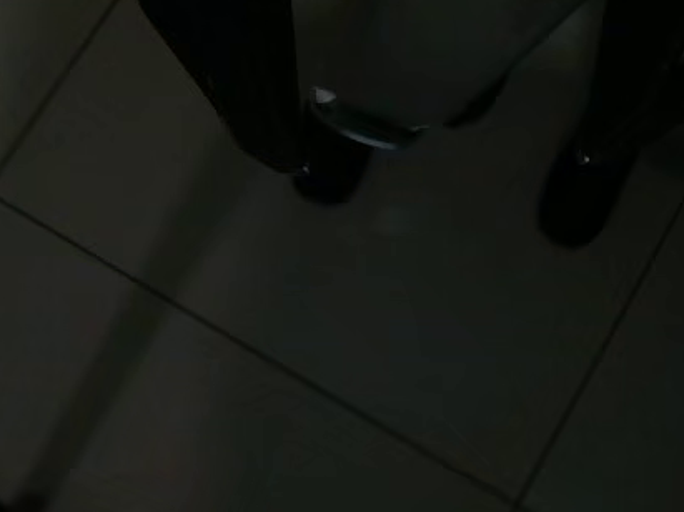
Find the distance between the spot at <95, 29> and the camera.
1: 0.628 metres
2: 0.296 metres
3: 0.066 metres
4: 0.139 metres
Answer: 1
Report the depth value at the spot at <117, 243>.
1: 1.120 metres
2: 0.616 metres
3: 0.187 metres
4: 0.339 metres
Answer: 2
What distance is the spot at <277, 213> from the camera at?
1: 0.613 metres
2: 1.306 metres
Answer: 1
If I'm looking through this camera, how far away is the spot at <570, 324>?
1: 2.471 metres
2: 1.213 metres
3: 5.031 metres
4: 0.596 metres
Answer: 4
